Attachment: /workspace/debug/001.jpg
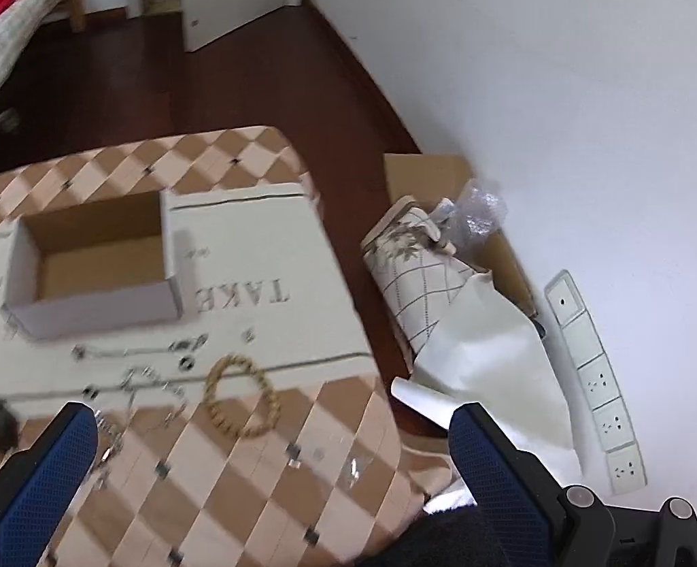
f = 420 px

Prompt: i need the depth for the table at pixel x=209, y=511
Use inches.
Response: 12.4 inches

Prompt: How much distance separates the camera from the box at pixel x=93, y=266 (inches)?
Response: 16.3 inches

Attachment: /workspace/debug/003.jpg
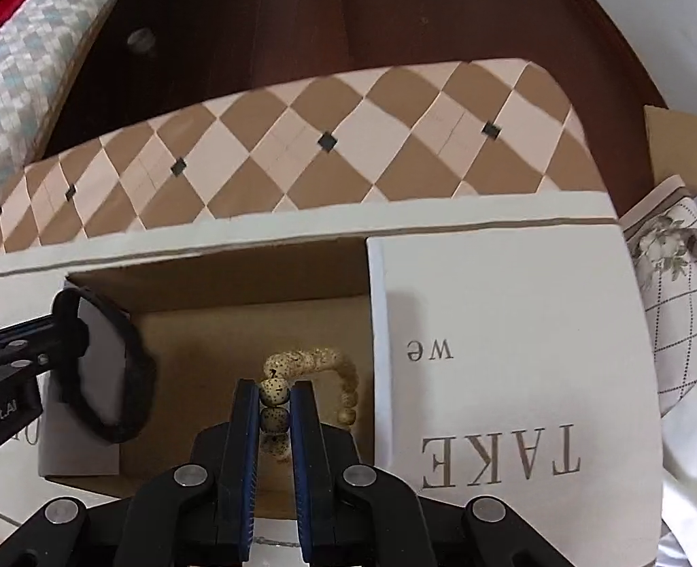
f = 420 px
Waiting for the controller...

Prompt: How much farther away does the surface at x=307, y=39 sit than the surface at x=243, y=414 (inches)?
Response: 34.9 inches

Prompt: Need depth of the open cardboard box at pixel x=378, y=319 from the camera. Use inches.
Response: 6.8 inches

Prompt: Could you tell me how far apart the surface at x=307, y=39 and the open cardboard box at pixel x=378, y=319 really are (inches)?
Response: 41.4 inches

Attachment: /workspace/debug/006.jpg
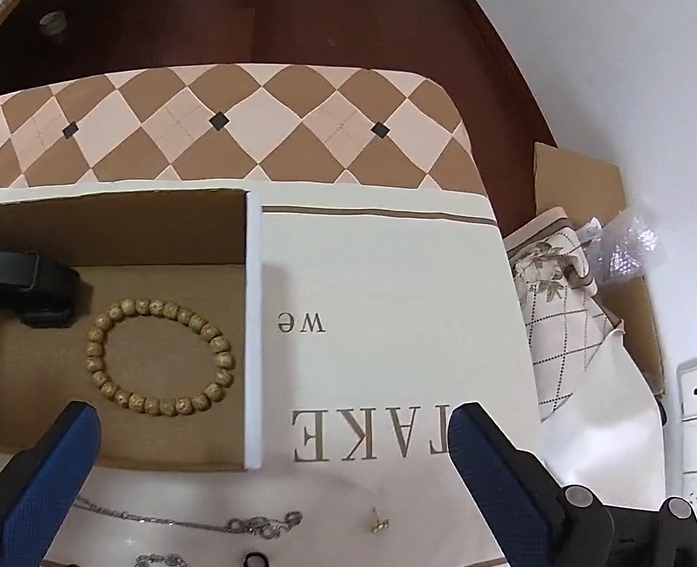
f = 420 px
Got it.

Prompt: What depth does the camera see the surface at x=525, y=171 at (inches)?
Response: 38.6 inches

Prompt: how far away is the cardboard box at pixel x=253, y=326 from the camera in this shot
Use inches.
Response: 6.2 inches

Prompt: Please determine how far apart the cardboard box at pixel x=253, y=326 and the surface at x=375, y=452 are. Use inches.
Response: 4.3 inches

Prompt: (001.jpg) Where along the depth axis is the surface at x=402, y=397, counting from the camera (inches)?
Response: 29.8 inches

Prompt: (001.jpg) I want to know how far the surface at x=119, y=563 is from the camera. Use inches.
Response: 10.4 inches

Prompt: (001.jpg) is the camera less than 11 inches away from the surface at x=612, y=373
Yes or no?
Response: No

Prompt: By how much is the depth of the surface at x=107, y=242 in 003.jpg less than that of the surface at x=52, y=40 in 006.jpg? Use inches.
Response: 23.4 inches

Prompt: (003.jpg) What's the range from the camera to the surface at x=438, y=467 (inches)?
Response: 8.4 inches

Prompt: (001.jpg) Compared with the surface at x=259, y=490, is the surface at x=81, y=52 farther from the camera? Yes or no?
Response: Yes

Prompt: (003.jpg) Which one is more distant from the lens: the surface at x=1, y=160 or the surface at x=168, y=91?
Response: The surface at x=168, y=91

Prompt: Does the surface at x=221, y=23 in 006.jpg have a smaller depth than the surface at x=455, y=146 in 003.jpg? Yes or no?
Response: No

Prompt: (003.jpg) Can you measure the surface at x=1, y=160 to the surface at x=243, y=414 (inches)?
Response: 21.7 inches

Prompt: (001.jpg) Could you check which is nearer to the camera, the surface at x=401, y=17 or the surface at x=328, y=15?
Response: The surface at x=401, y=17

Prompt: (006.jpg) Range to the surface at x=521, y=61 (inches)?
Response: 39.9 inches

